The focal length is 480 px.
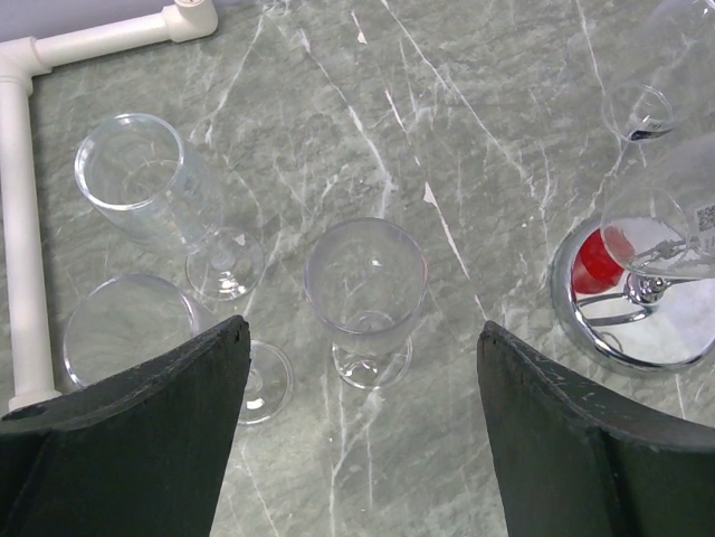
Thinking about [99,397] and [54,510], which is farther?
[99,397]

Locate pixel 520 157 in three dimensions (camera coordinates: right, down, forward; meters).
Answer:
(0.158, -0.108, 0.459)

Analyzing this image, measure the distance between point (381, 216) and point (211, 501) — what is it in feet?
1.14

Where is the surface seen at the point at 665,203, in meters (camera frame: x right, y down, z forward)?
(0.130, -0.028, 0.196)

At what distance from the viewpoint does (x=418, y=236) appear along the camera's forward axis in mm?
437

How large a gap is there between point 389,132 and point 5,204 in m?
0.35

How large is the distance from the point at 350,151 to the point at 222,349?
14.49 inches

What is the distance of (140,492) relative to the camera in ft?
0.27

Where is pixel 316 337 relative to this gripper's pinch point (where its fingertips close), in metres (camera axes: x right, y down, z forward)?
(-0.036, 0.040, 0.262)

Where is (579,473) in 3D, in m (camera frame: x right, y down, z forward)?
(0.033, 0.031, 0.070)

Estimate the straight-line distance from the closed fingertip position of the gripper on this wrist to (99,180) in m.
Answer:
0.20

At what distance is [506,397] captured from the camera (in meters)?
0.11

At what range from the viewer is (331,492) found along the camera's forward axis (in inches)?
14.67

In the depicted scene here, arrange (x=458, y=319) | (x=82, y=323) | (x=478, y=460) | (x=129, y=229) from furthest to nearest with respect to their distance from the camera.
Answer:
1. (x=458, y=319)
2. (x=478, y=460)
3. (x=129, y=229)
4. (x=82, y=323)

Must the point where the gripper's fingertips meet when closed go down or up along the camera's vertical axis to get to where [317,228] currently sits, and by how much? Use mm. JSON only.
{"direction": "up", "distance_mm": 54}

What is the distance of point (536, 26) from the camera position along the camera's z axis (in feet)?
1.67

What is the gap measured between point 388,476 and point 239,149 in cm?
32.3

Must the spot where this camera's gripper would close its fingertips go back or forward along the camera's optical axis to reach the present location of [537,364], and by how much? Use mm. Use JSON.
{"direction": "back", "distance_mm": 47}

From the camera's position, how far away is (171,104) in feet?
1.60

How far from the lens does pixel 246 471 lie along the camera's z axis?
0.38 meters

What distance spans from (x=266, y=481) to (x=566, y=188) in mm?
369

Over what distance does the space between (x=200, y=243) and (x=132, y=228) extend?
50mm

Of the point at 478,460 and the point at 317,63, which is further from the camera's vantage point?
the point at 317,63

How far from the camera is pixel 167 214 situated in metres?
0.27

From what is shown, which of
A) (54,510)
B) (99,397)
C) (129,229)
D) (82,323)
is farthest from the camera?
(129,229)

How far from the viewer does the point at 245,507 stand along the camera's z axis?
1.219 feet
